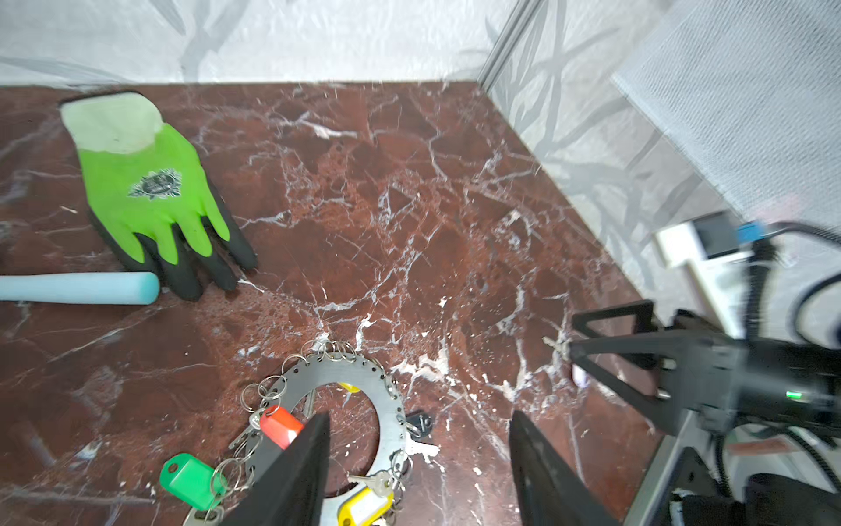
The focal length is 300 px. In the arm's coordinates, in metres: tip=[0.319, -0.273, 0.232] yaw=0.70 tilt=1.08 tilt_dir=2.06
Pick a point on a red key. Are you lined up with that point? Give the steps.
Red key: pixel (281, 426)
Spot straight below the gripper: (325, 456)
Offset right in the picture ~ -0.042 m
Offset up in the picture ~ 0.021 m
Picture right, in the arm's axes = (cos(yaw), sin(yaw)) = (cos(0.70), sin(0.70)) = (0.765, 0.644)
Picture up, in the arm's axes = (-sin(yaw), cos(yaw)) = (-0.644, 0.765)
Move = offset right * picture right + offset up * picture up = -0.042 * (0.765, 0.644) + 0.021 * (-0.644, 0.765) = (-0.046, -0.011) m
New position = tip + move = (0.319, -0.273) + (-0.046, -0.011) = (0.273, -0.284) m
Length of the move = sqrt((-0.046)**2 + (-0.011)**2) = 0.047 m
Lined up (within 0.02 m)? 0.047 >= 0.02, so no
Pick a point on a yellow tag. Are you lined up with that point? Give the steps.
Yellow tag: pixel (363, 508)
Spot straight below the gripper: (325, 456)
Offset right in the picture ~ 0.036 m
Offset up in the picture ~ -0.035 m
Picture right, in the arm's axes = (cos(yaw), sin(yaw)) = (cos(0.70), sin(0.70)) = (0.765, 0.644)
Picture up, in the arm's axes = (-sin(yaw), cos(yaw)) = (-0.644, 0.765)
Move = offset right * picture right + offset up * picture up = 0.036 * (0.765, 0.644) + (-0.035) * (-0.644, 0.765) = (0.050, -0.004) m
New position = tip + move = (0.319, -0.273) + (0.050, -0.004) = (0.369, -0.277) m
Length of the move = sqrt(0.050**2 + (-0.004)**2) = 0.050 m
Lined up (within 0.02 m)? 0.050 >= 0.02, so no
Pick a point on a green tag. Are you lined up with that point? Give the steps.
Green tag: pixel (185, 474)
Spot straight below the gripper: (325, 456)
Offset right in the picture ~ -0.103 m
Offset up in the picture ~ -0.012 m
Picture right, in the arm's axes = (cos(yaw), sin(yaw)) = (cos(0.70), sin(0.70)) = (0.765, 0.644)
Picture up, in the arm's axes = (-sin(yaw), cos(yaw)) = (-0.644, 0.765)
Move = offset right * picture right + offset up * picture up = -0.103 * (0.765, 0.644) + (-0.012) * (-0.644, 0.765) = (-0.071, -0.076) m
New position = tip + move = (0.319, -0.273) + (-0.071, -0.076) = (0.248, -0.349) m
Length of the move = sqrt((-0.071)**2 + (-0.076)**2) = 0.104 m
Lined up (within 0.02 m)? 0.104 >= 0.02, so no
